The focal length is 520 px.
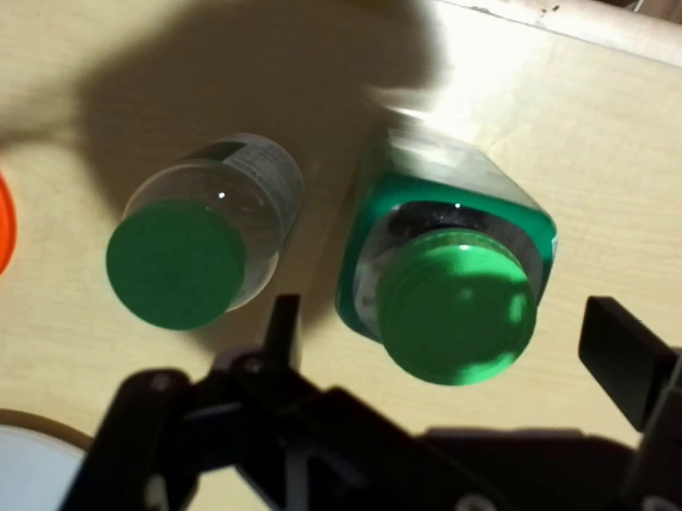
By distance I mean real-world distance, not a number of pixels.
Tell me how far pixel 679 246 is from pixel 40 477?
522 millimetres

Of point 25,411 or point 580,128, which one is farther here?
point 25,411

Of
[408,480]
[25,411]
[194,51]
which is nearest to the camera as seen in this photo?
[408,480]

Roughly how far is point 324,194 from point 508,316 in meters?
0.23

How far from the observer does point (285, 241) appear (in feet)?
0.94

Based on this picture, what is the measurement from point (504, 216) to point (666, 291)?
273 millimetres

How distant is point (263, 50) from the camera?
0.35m

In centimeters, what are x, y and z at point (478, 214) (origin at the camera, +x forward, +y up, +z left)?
(20.7, 1.6, -5.5)

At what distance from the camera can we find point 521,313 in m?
0.17

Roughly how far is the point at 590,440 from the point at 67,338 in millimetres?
433

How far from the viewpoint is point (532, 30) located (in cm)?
33.7

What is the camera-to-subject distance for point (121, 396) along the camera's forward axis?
103 mm

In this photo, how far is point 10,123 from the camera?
37.0cm

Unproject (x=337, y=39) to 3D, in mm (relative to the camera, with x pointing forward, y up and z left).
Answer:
(343, 142, 2)

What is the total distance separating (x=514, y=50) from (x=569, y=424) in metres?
0.31

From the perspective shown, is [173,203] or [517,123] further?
[517,123]

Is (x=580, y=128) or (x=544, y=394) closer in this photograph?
(x=580, y=128)

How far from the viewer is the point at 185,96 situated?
35.9 cm

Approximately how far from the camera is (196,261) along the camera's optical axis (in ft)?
0.74

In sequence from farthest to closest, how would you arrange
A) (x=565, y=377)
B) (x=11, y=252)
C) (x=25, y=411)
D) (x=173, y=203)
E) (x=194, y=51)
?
(x=25, y=411)
(x=565, y=377)
(x=11, y=252)
(x=194, y=51)
(x=173, y=203)

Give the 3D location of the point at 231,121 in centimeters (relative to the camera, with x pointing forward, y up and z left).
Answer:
(36.3, 9.3, 7.6)

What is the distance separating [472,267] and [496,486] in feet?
0.31

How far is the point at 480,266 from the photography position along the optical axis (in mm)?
169
